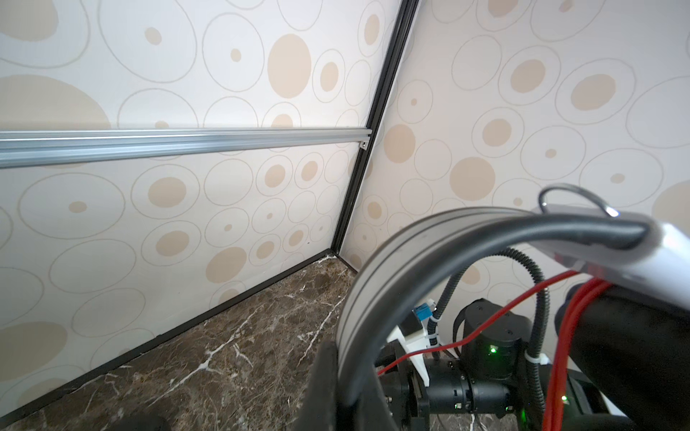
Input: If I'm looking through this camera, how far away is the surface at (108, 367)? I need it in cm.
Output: Close to 47.8 cm.
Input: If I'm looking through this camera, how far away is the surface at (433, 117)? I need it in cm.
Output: Close to 64.1 cm.
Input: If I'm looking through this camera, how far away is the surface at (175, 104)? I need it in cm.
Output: Close to 37.0 cm.
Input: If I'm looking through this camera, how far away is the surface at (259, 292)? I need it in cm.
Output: Close to 69.2 cm.
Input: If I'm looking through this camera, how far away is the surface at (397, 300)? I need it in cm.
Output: Close to 6.2 cm.
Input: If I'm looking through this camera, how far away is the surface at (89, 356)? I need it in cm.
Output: Close to 46.3 cm.
